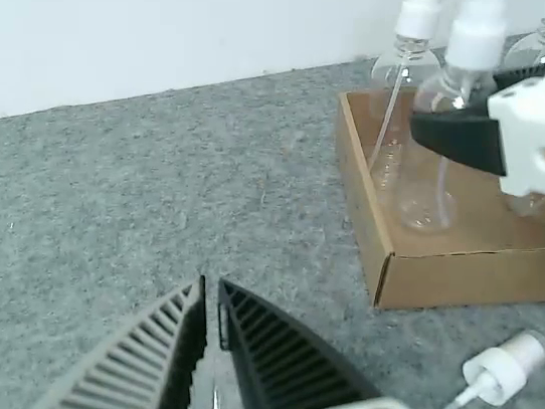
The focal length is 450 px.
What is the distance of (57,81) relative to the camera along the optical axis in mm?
430

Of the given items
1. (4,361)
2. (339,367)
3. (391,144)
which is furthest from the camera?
(391,144)

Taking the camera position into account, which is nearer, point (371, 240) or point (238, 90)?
point (371, 240)

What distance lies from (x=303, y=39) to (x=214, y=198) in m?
0.226

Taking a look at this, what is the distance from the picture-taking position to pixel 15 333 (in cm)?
25.0

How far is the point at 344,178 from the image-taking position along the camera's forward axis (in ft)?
1.030

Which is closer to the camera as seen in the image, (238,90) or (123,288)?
(123,288)

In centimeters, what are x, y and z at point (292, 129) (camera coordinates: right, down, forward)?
(1.6, -6.1, 37.1)

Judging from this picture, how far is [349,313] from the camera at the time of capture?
246 mm

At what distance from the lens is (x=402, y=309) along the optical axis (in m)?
0.248

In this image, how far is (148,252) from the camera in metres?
0.287

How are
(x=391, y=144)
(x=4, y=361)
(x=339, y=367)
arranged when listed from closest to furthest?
(x=339, y=367) < (x=4, y=361) < (x=391, y=144)

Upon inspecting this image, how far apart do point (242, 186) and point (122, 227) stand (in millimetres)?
87

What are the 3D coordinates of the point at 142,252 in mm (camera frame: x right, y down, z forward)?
(-83, 31, 287)

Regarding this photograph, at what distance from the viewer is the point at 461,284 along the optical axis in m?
0.241

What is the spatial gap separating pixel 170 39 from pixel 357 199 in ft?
0.863

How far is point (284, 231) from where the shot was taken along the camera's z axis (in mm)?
291

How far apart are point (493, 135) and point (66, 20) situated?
1.244 ft

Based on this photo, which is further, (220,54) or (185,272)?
(220,54)

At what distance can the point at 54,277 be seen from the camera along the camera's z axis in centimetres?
27.4

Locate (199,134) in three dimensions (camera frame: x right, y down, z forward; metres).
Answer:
(-0.060, -0.058, 0.371)

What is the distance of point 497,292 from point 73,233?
0.849 feet

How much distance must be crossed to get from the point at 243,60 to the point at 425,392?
351 millimetres
